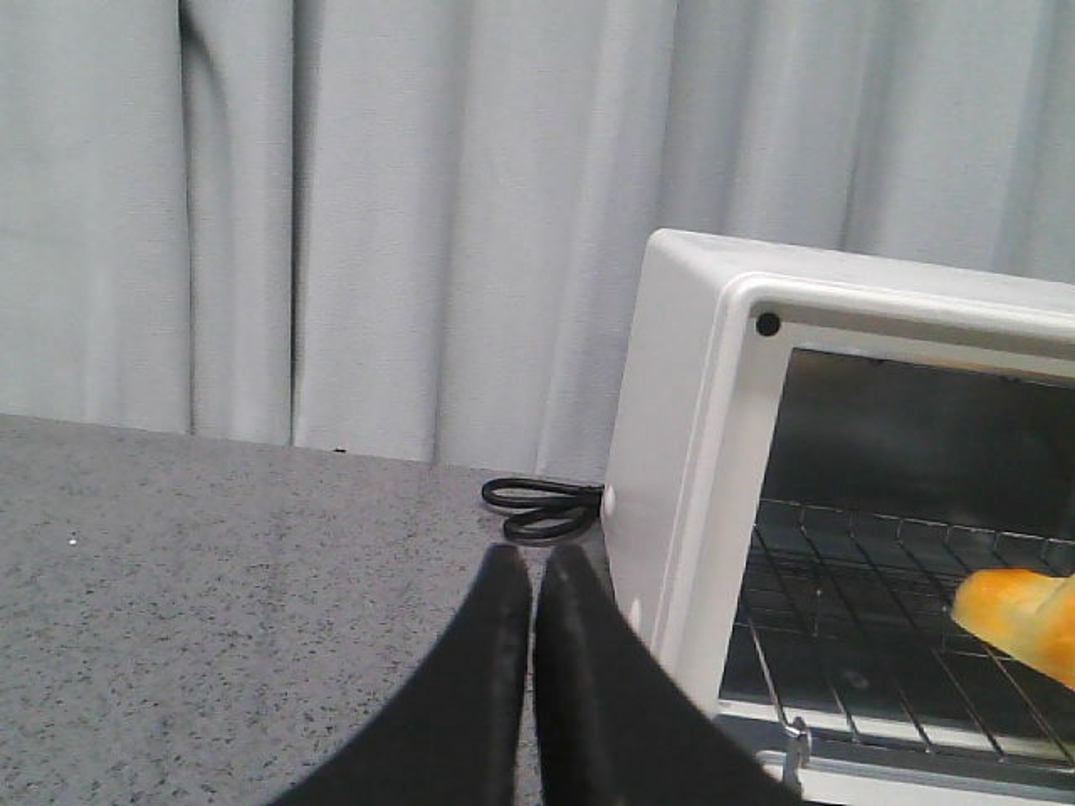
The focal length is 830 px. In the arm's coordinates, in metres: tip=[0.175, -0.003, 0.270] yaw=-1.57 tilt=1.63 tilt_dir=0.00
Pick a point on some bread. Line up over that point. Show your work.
Bread: at (1017, 608)
Where the gripper would land: below the picture
Offset right in the picture ≈ 0.181 m
Offset up in the picture ≈ 0.160 m
Picture right, in the arm's axes = (cos(yaw), sin(yaw)) = (cos(-1.57), sin(-1.57)) = (0.001, -1.000)
Picture up, in the arm's axes = (-sin(yaw), cos(yaw)) = (1.000, 0.001)
Move = offset right × picture right + offset up × picture up = 0.181 × (0.001, -1.000) + 0.160 × (1.000, 0.001) = (0.160, -0.181) m
Goal = tip + move = (0.175, -0.003) + (0.160, -0.181) = (0.335, -0.184) m
Length of the move = √(0.160² + (-0.181)²) = 0.242 m
Lined up before moving (within 0.02 m)? 0.242 ≥ 0.02, so no
